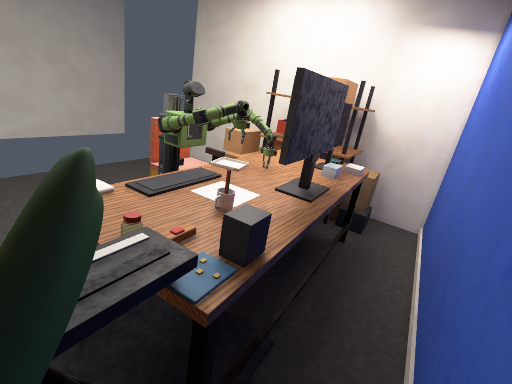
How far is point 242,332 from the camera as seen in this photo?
158.7 cm

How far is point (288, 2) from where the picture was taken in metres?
3.569

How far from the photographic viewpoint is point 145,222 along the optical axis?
1.110m

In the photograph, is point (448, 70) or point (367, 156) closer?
point (448, 70)

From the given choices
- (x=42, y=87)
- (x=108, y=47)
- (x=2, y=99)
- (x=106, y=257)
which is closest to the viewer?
(x=106, y=257)

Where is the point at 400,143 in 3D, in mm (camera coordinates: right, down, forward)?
(1683, -565, 3266)

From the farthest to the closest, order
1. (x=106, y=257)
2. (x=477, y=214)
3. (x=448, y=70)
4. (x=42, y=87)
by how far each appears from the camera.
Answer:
(x=42, y=87), (x=448, y=70), (x=477, y=214), (x=106, y=257)

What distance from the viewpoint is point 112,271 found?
23.77 inches

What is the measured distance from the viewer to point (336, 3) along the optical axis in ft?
10.800

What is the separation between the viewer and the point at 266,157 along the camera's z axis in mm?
2535

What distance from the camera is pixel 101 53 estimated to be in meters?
5.055

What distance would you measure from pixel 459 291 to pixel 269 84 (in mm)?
3429

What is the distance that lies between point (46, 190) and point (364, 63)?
3.690 metres

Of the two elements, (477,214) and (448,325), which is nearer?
(448,325)

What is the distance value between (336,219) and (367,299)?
1236mm

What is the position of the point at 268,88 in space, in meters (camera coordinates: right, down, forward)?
(0.177, -1.463, 3.963)

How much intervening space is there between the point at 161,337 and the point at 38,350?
1473 millimetres

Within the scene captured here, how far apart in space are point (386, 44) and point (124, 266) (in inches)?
139.65

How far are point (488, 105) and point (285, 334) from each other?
2.153 metres

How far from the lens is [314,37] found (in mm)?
3499

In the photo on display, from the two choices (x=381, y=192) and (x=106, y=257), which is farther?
(x=381, y=192)

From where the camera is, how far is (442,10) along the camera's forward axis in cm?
281.8

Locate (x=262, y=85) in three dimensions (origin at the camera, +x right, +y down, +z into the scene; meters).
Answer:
(0.093, -1.519, 4.000)
